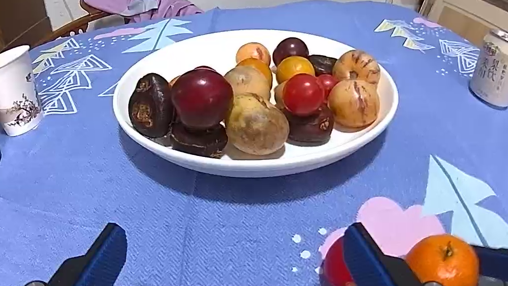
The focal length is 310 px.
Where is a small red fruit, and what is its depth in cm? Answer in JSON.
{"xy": [303, 93], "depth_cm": 20.4}
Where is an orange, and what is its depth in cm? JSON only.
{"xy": [444, 259], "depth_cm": 11.3}
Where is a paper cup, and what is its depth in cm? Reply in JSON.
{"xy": [4, 77], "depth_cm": 23.7}
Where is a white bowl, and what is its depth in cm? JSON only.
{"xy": [214, 51], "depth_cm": 35.3}
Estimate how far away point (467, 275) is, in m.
0.105
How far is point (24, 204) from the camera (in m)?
0.202
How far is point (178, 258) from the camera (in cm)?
16.9
